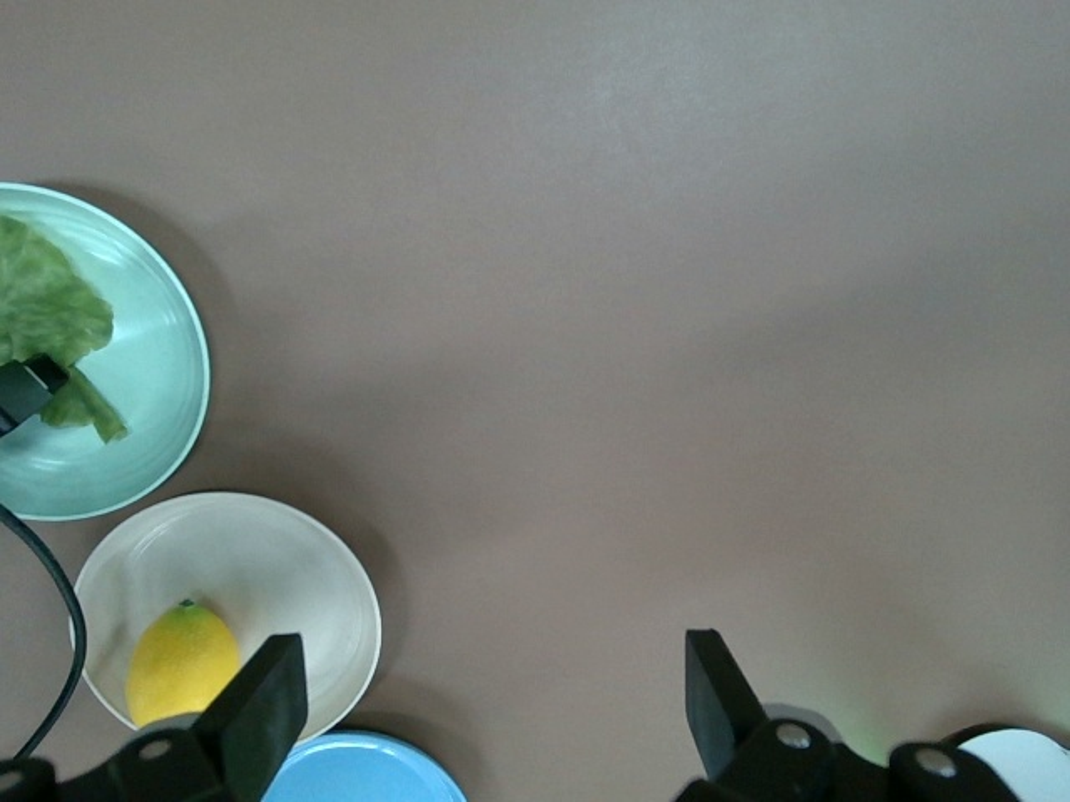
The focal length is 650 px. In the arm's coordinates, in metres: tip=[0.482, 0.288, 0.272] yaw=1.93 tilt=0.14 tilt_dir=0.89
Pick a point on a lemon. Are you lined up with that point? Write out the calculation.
Lemon: at (181, 662)
Going straight down, the gripper lands at: (488, 397)
Error right in the image ≈ -0.190 m
Error up in the image ≈ -0.145 m
Image right, in the arm's axes = (cos(yaw), sin(yaw)) = (cos(1.93), sin(1.93)) = (-0.352, 0.936)
Image up, in the arm's axes = (-sin(yaw), cos(yaw)) = (-0.936, -0.352)
Move = error right × image right + error up × image up = -0.190 × (-0.352, 0.936) + (-0.145) × (-0.936, -0.352) = (0.203, -0.127) m
New position = tip + move = (0.482, 0.288) + (0.203, -0.127) = (0.685, 0.161) m
Length of the move = √(0.203² + (-0.127)²) = 0.239 m
Lined up (within 0.02 m)? 0.239 ≥ 0.02, so no
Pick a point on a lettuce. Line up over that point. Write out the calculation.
Lettuce: at (42, 301)
Going straight down, the gripper lands at: (488, 397)
Error right in the image ≈ -0.260 m
Error up in the image ≈ 0.069 m
Image right, in the arm's axes = (cos(yaw), sin(yaw)) = (cos(1.93), sin(1.93)) = (-0.352, 0.936)
Image up, in the arm's axes = (-sin(yaw), cos(yaw)) = (-0.936, -0.352)
Move = error right × image right + error up × image up = -0.260 × (-0.352, 0.936) + 0.069 × (-0.936, -0.352) = (0.027, -0.268) m
New position = tip + move = (0.482, 0.288) + (0.027, -0.268) = (0.509, 0.020) m
Length of the move = √(0.027² + (-0.268)²) = 0.269 m
Lined up before the move (within 0.02 m)? 0.269 ≥ 0.02, so no
